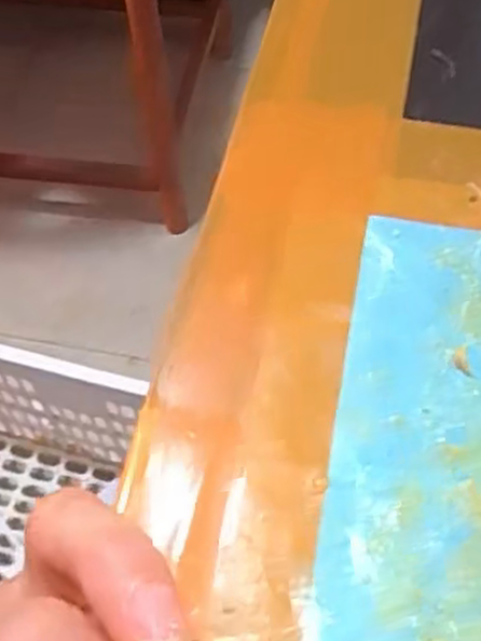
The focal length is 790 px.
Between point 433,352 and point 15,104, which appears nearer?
point 433,352

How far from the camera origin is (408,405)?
19.0 centimetres

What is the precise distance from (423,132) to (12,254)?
1.083 meters

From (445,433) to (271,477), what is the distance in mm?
42

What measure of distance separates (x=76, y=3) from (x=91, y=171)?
0.505 m

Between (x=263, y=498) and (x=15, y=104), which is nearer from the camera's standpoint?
(x=263, y=498)

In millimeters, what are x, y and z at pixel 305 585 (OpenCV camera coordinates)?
(14, 54, 169)

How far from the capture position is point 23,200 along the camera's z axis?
1289mm

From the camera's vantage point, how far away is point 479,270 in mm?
209

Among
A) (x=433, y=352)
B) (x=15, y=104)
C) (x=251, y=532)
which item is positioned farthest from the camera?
(x=15, y=104)

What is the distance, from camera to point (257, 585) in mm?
170

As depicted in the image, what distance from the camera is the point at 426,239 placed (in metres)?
0.215

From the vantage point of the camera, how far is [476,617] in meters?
0.164

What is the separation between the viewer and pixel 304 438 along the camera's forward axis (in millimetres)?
187

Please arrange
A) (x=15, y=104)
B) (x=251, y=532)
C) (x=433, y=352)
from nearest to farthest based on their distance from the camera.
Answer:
(x=251, y=532) → (x=433, y=352) → (x=15, y=104)

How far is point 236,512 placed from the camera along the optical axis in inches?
7.04

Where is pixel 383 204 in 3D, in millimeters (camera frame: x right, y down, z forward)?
(42, -34, 226)

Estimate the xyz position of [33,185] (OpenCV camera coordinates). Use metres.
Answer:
(-0.328, -0.217, 1.270)

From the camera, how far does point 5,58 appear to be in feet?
5.455

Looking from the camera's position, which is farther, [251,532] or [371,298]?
[371,298]

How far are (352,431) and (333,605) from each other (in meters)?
0.039

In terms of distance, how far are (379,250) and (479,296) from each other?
0.030m

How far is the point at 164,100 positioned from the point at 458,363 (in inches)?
63.12
